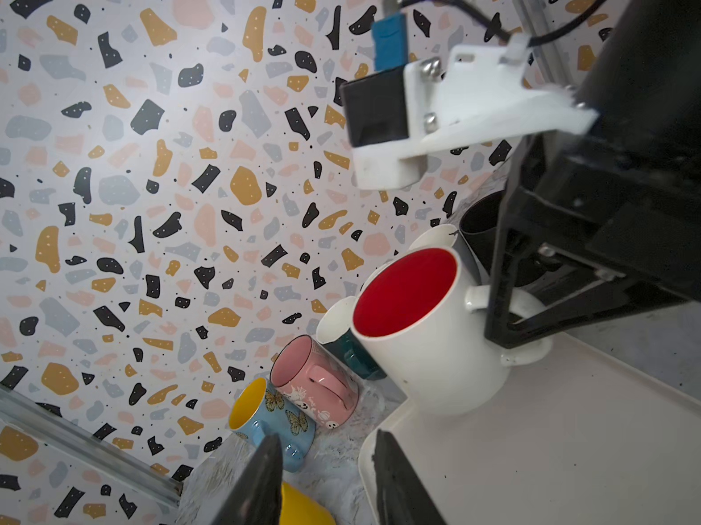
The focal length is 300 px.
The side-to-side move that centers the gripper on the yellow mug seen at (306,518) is 2.2 centimetres left.
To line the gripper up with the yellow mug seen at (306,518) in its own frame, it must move 26.4 centimetres down.
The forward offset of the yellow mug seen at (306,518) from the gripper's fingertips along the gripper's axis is 11.7 centimetres.
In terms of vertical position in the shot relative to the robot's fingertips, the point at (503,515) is further down.
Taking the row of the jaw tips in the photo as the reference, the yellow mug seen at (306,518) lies below it.
